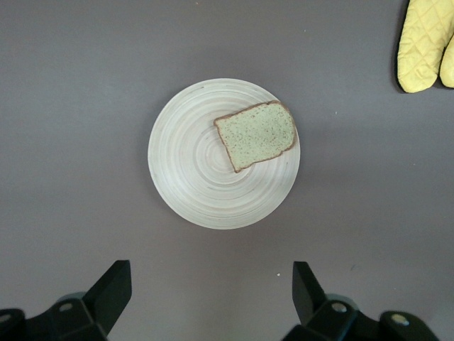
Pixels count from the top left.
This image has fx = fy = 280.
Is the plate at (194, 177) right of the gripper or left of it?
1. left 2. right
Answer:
1. left
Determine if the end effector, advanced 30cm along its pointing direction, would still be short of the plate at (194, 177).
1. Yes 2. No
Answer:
1. Yes
